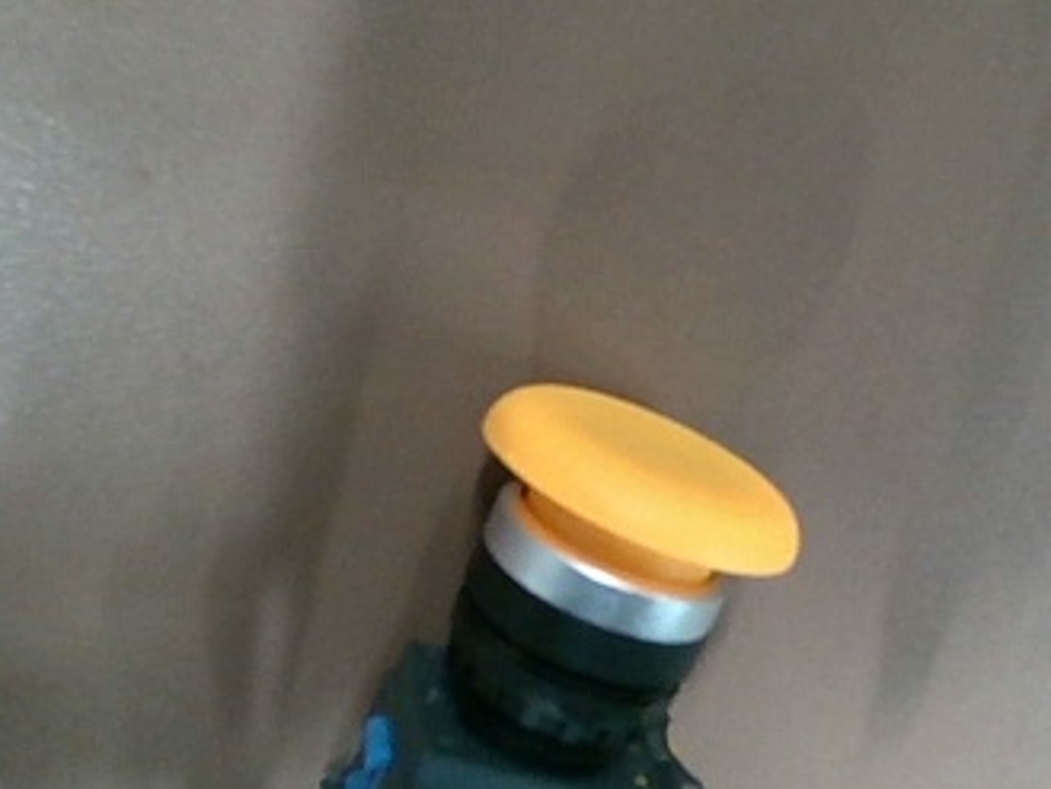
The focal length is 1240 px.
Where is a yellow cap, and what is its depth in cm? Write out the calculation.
Location: (640, 493)
Opposite edges: (483, 422), (791, 562)
Size in the image = sqrt((791 - 483)**2 + (562 - 422)**2) = 338 px
Real size ~ 3.8 cm
Depth = focal length * real size / size in the image = 1240 * 3.8 / 338 = 13.9 cm
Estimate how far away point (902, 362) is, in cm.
16.7
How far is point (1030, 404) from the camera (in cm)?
17.4
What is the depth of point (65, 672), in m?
0.150
